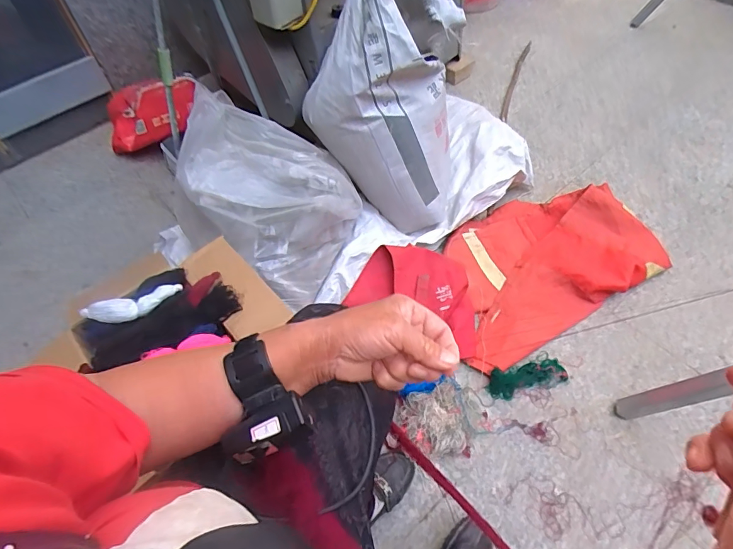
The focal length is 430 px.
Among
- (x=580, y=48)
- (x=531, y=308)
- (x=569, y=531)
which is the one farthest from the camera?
(x=580, y=48)

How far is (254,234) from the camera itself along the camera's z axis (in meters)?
0.862

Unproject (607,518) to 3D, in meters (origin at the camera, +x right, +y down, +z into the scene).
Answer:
(0.430, 0.434, 0.768)

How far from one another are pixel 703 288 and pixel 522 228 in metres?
0.441

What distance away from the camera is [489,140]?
1126mm

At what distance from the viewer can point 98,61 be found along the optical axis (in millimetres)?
1248

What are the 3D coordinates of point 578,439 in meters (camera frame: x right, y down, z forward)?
(0.410, 0.320, 0.835)

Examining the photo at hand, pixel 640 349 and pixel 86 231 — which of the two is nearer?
pixel 640 349

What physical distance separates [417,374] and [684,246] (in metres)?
1.088

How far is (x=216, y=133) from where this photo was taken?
0.929 metres

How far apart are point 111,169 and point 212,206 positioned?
2.057 feet

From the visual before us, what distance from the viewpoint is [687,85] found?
1.576 m

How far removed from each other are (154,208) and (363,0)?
0.771 m

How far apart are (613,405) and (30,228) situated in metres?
1.473

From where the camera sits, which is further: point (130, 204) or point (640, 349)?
point (130, 204)

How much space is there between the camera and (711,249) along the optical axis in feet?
3.620

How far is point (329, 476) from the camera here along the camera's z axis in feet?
1.365

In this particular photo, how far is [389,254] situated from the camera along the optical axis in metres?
0.960

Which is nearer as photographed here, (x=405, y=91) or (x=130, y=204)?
(x=405, y=91)

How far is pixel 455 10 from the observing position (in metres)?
0.872

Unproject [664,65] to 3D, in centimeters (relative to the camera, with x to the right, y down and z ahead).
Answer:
(114.1, -80.1, 165.1)

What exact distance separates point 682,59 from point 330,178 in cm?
163.7

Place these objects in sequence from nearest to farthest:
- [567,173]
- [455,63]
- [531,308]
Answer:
[531,308], [567,173], [455,63]
